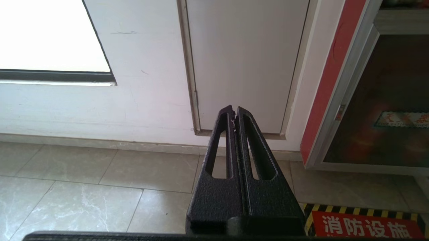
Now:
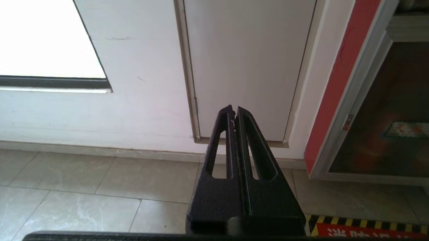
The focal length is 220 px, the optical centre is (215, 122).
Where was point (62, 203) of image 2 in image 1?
[67, 192]
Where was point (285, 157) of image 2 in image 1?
[282, 149]
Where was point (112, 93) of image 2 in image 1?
[116, 86]
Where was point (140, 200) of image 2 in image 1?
[142, 190]
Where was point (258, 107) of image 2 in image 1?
[256, 100]
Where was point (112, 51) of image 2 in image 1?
[117, 45]
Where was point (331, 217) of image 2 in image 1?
[325, 206]
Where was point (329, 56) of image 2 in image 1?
[323, 50]
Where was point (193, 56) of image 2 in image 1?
[194, 50]
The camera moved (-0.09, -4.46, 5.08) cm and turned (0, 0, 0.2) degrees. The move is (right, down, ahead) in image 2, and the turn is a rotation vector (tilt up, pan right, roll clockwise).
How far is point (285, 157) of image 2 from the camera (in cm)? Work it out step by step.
Match in image 1: (282, 149)
Lens distortion: small
Without the rotation = (282, 149) rotated by (0, 0, -0.2) degrees = (282, 149)
Parallax in y = 149 - 157 = -8 px, too small to triangulate
Depth by eye ~ 134.4 cm
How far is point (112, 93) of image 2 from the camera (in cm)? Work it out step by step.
Match in image 1: (116, 86)
Lens distortion: small
Without the rotation = (116, 86) rotated by (0, 0, -0.2) degrees = (116, 86)
Parallax in y = 86 - 93 = -7 px, too small to triangulate
Depth by eye ~ 116.3 cm
